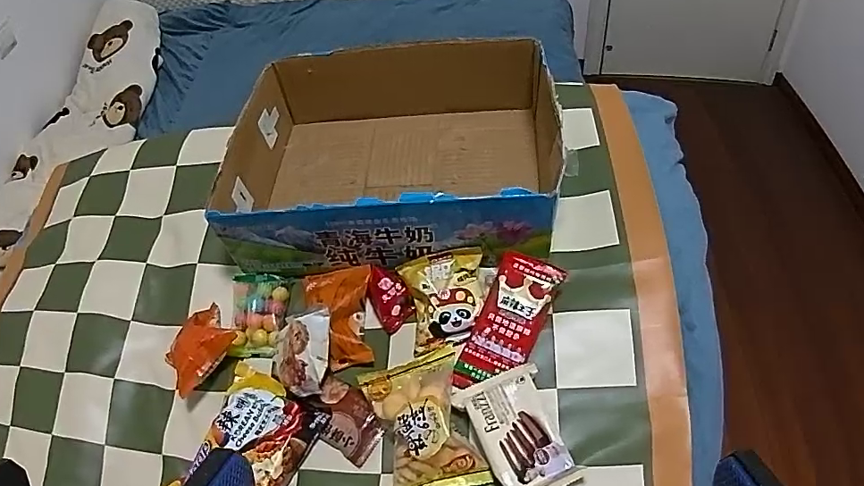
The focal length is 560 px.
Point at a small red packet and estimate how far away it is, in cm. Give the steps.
Position in the image: (519, 303)
Endpoints: (486, 378), (537, 259)
Span in the image = √((537 - 486)² + (378 - 259)²) = 129 px
True span ≈ 11.0 cm
Distance = focal length × true span / span in the image = 560 × 11.0 / 129 = 47.8 cm
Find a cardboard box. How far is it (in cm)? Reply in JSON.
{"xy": [409, 149], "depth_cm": 62.8}
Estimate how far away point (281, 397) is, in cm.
45.2
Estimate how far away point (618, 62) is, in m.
2.035
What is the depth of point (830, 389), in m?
1.274
